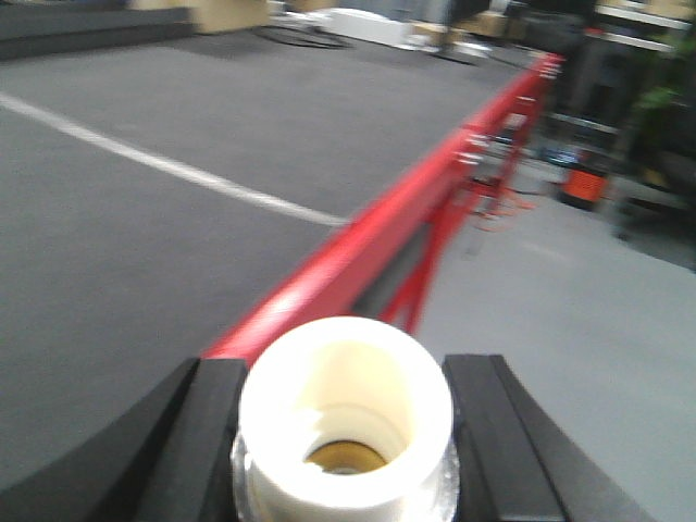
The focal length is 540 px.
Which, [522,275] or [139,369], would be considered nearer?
[139,369]

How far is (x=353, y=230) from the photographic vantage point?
2.151ft

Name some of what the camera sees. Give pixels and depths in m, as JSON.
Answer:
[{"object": "white valve", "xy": [346, 371], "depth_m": 0.114}]

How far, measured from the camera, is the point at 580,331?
2.295 meters

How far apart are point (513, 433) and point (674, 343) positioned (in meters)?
2.687

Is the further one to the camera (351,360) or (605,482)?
(351,360)

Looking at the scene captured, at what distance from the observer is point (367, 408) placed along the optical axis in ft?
0.376

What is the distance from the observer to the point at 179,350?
44.6 cm

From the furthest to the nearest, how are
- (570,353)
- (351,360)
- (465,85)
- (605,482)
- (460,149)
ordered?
(570,353)
(465,85)
(460,149)
(351,360)
(605,482)

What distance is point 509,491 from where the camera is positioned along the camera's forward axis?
0.077m

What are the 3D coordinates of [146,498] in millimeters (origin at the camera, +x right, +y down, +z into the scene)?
(-28, 38, 80)

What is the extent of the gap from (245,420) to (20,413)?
348mm

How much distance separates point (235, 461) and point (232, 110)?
1013 millimetres

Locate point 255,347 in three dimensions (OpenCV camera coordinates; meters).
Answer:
(-0.067, 0.093, 0.454)

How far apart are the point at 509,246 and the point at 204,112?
85.51 inches

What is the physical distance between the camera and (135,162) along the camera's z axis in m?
0.765

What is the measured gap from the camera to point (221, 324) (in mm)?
479

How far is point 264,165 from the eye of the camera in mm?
816
